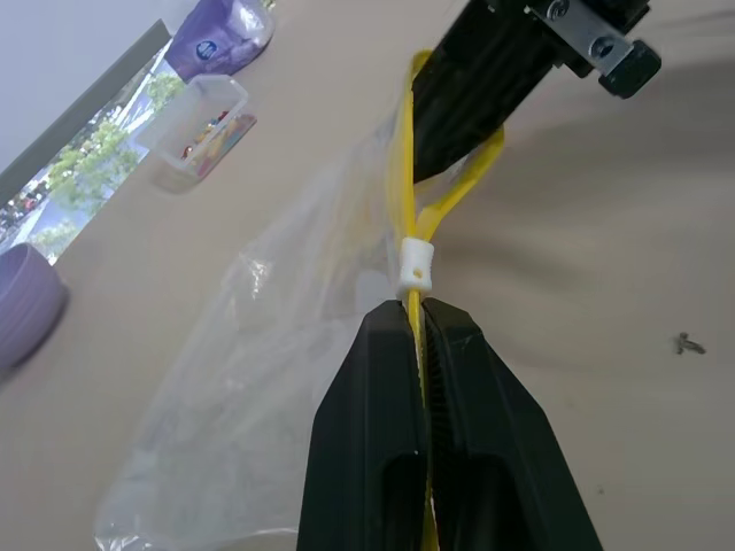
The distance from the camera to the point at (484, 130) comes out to 16.3 cm.
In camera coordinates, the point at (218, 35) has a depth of 47.9 cm.
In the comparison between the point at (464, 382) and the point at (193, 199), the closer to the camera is the point at (464, 382).
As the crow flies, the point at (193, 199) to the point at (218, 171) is 3.1 cm.
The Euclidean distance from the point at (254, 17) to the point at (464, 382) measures 53.7 cm.
